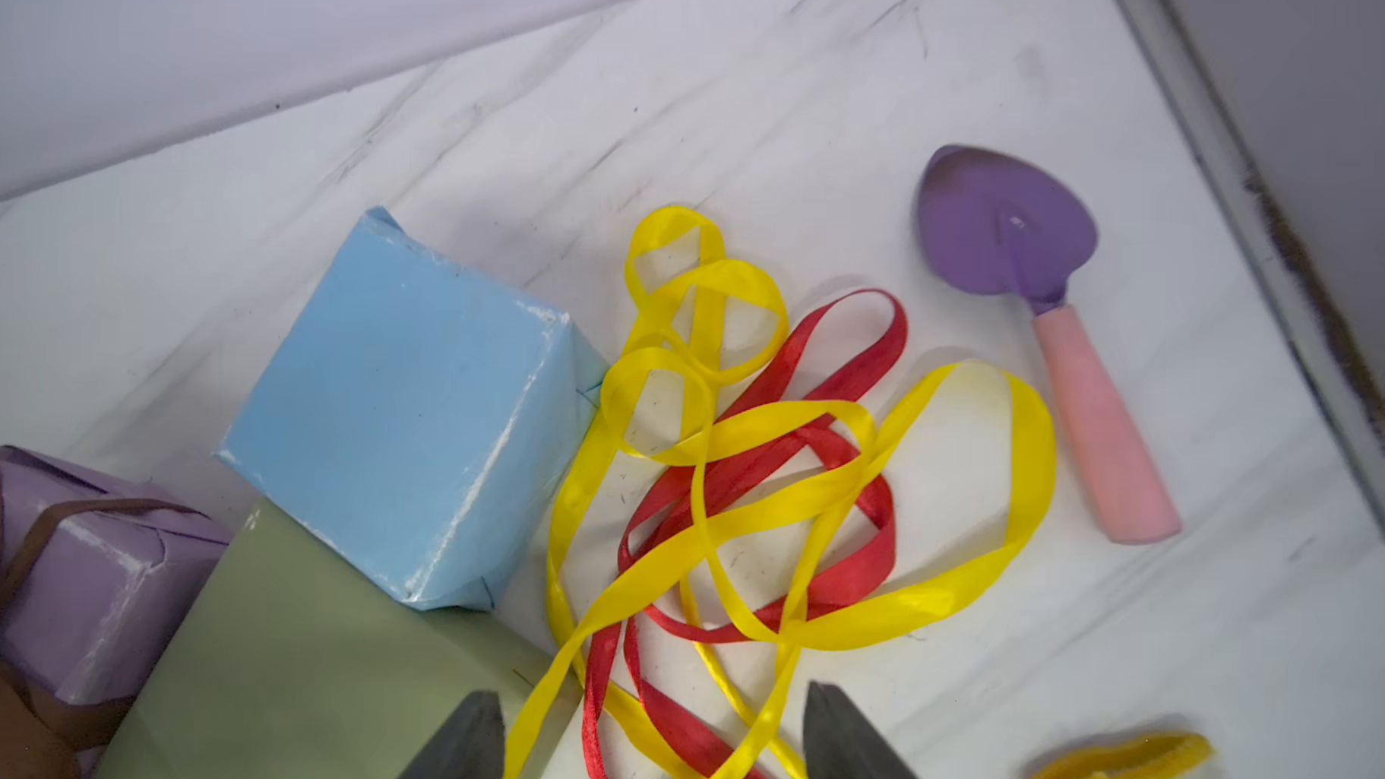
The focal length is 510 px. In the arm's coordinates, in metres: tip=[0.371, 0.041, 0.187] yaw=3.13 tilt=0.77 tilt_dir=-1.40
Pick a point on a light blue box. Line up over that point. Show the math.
Light blue box: pixel (407, 406)
Spot straight below the gripper: (706, 640)
Offset right in the picture ~ -0.124 m
Offset up in the picture ~ 0.093 m
Picture right, in the arm's axes = (cos(yaw), sin(yaw)) = (cos(3.13), sin(3.13)) = (-1.000, 0.012)
Picture up, in the arm's axes = (-sin(yaw), cos(yaw)) = (-0.012, -1.000)
Move = offset right * picture right + offset up * picture up = -0.124 * (-1.000, 0.012) + 0.093 * (-0.012, -1.000) = (0.123, -0.094) m
New position = tip + move = (0.371, 0.041) + (0.123, -0.094) = (0.494, -0.053) m
Length of the move = sqrt(0.123**2 + (-0.094)**2) = 0.155 m
Lined up to begin with (within 0.02 m)? 0.155 >= 0.02, so no
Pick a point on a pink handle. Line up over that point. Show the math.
Pink handle: pixel (1105, 429)
Spot straight below the gripper: (706, 640)
Offset right in the picture ~ 0.177 m
Offset up in the picture ~ 0.086 m
Picture right, in the arm's axes = (cos(yaw), sin(yaw)) = (cos(3.13), sin(3.13)) = (-1.000, 0.012)
Picture up, in the arm's axes = (-sin(yaw), cos(yaw)) = (-0.012, -1.000)
Move = offset right * picture right + offset up * picture up = 0.177 * (-1.000, 0.012) + 0.086 * (-0.012, -1.000) = (-0.178, -0.084) m
New position = tip + move = (0.371, 0.041) + (-0.178, -0.084) = (0.193, -0.043) m
Length of the move = sqrt((-0.178)**2 + (-0.084)**2) = 0.197 m
Lined up to begin with (within 0.02 m)? 0.197 >= 0.02, so no
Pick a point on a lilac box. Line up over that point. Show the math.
Lilac box: pixel (84, 581)
Spot straight below the gripper: (706, 640)
Offset right in the picture ~ -0.278 m
Offset up in the picture ~ 0.022 m
Picture right, in the arm's axes = (cos(yaw), sin(yaw)) = (cos(3.13), sin(3.13)) = (-1.000, 0.012)
Picture up, in the arm's axes = (-sin(yaw), cos(yaw)) = (-0.012, -1.000)
Move = offset right * picture right + offset up * picture up = -0.278 * (-1.000, 0.012) + 0.022 * (-0.012, -1.000) = (0.278, -0.025) m
New position = tip + move = (0.371, 0.041) + (0.278, -0.025) = (0.649, 0.016) m
Length of the move = sqrt(0.278**2 + (-0.025)**2) = 0.279 m
Lined up to begin with (within 0.02 m)? 0.279 >= 0.02, so no
